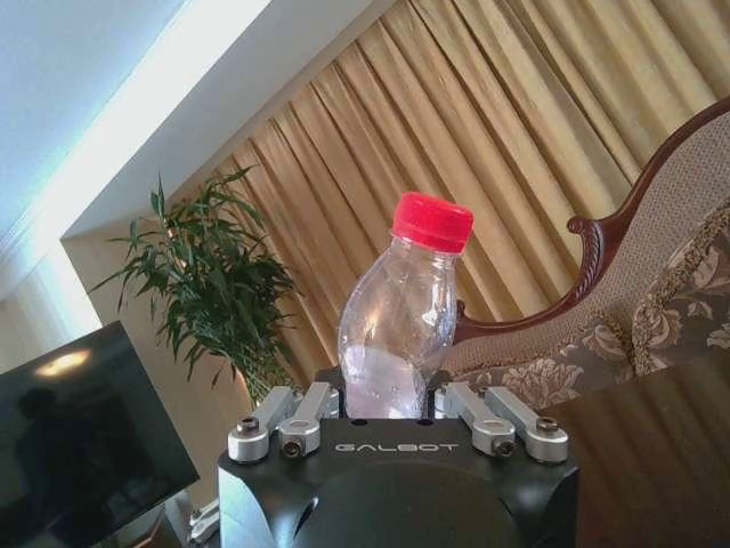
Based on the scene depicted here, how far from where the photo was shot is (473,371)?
5.363ft

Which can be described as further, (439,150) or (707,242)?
(439,150)

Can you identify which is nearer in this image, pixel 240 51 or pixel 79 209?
pixel 240 51

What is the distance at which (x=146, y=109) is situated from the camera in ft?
6.757

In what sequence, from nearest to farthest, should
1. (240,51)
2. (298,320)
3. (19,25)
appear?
1. (19,25)
2. (240,51)
3. (298,320)

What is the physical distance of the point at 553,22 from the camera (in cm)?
199.7

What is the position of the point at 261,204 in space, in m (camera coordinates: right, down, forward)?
(-0.632, -0.458, 2.863)

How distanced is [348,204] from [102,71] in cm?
133.6

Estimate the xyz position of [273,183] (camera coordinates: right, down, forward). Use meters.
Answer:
(-0.547, -0.584, 2.800)

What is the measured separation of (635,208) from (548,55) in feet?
2.999

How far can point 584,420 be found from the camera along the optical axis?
525mm

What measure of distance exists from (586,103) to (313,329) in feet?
6.329

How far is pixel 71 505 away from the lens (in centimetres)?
202.2

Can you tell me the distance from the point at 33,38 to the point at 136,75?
17.66 inches

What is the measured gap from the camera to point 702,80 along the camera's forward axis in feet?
5.899

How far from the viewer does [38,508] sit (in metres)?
1.964

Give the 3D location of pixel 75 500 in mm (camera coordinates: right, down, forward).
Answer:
(-1309, 1032, 2033)

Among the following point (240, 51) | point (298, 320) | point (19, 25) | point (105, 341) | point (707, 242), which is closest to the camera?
point (707, 242)

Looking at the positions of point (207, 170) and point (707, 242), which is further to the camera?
point (207, 170)

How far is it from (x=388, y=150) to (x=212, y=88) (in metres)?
0.934

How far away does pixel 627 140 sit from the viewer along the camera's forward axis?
1.950 m

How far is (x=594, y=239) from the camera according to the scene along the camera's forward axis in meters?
1.606

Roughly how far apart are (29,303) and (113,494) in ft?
4.787
